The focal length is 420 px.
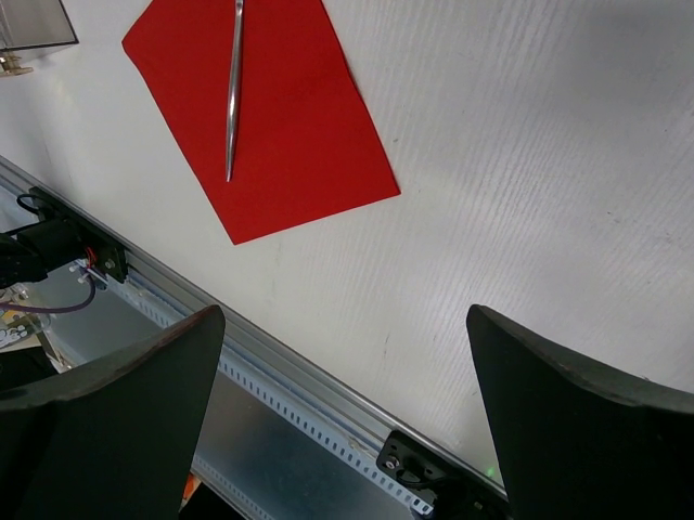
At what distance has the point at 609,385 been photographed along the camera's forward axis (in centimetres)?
7.9

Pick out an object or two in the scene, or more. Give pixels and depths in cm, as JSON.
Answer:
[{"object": "metal rail", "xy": [304, 391], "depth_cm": 47.6}, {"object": "utensil", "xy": [232, 92], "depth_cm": 31.9}, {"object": "napkin", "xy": [260, 119], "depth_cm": 32.2}]

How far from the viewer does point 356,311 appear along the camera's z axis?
0.368m

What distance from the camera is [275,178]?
34.2 cm

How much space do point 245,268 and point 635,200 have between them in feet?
1.079

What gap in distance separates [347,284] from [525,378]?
0.257 metres

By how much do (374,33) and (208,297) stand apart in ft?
1.150

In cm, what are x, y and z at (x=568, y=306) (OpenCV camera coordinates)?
(13.6, 2.5, 26.0)

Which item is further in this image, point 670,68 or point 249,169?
point 249,169

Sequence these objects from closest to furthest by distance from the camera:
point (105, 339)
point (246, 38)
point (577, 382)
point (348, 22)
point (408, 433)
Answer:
point (577, 382) → point (348, 22) → point (246, 38) → point (408, 433) → point (105, 339)

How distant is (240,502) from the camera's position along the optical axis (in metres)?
0.792

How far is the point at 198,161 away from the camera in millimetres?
385

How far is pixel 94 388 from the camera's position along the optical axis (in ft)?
0.252

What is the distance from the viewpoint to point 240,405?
585mm

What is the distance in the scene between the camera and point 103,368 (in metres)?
0.088

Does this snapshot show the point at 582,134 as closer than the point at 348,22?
Yes

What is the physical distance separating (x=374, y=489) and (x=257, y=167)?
38.6 cm

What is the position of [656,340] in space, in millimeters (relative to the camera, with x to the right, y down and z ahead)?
(178, 43, 241)
